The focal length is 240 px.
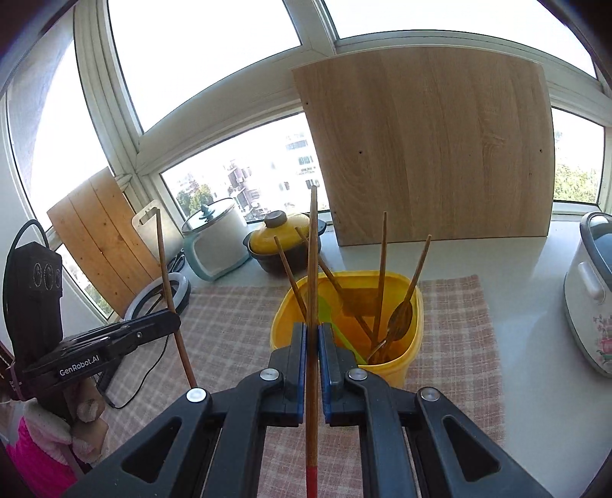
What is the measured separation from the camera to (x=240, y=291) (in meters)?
0.527

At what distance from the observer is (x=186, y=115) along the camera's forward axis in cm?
47.8

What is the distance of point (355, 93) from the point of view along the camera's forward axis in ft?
1.137

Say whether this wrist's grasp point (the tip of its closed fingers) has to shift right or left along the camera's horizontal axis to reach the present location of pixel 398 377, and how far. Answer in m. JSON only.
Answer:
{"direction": "right", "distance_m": 0.086}

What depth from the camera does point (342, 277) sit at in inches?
10.49

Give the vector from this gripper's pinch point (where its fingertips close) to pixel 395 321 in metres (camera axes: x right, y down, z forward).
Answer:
(0.091, 0.021, 0.101)

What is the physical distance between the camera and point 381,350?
254 mm

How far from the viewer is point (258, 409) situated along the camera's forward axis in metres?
0.063

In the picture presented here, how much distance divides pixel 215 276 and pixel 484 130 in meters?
0.705

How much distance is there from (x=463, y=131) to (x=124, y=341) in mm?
560

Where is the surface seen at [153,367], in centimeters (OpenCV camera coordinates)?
(-34.6, 22.8, 41.0)

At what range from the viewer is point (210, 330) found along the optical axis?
458mm

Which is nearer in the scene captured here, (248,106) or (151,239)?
(248,106)

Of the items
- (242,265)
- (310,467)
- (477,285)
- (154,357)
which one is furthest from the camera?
(242,265)

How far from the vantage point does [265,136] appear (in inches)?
21.62

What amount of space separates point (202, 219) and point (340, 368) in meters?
0.577

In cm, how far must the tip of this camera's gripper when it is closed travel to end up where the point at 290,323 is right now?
13.2

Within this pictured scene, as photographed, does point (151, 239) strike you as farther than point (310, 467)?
Yes

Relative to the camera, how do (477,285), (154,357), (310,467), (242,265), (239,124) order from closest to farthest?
(310,467) → (477,285) → (154,357) → (239,124) → (242,265)

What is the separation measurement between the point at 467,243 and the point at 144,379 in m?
0.770

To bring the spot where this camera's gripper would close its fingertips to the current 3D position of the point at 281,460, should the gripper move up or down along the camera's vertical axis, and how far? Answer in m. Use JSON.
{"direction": "down", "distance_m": 0.217}

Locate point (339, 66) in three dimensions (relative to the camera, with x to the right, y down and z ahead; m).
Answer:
(0.060, -0.374, 0.319)

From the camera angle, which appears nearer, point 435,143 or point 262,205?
point 435,143

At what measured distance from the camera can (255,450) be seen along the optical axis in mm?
49

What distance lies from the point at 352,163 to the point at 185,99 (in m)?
0.499

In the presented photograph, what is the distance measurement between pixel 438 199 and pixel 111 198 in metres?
0.911

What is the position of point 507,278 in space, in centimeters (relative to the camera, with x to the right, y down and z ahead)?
(37.4, 2.3, 32.4)
